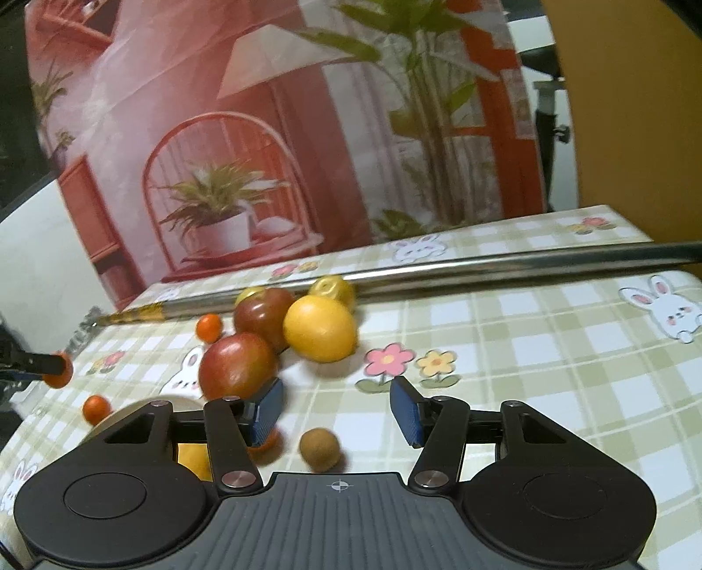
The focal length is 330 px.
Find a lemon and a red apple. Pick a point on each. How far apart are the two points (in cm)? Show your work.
Lemon: at (320, 331), depth ≈ 25.5 cm
Red apple: at (240, 363), depth ≈ 23.2 cm
Gap across the image ≈ 6.2 cm
Depth gap = 25.5 - 23.2 = 2.3 cm
Total distance = sqrt(gap across the image^2 + depth gap^2) = sqrt(6.2^2 + 2.3^2) = 6.6 cm
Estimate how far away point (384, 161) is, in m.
0.601
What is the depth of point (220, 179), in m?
0.659
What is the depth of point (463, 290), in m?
0.306
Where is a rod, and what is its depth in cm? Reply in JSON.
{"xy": [566, 262], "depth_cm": 25.8}
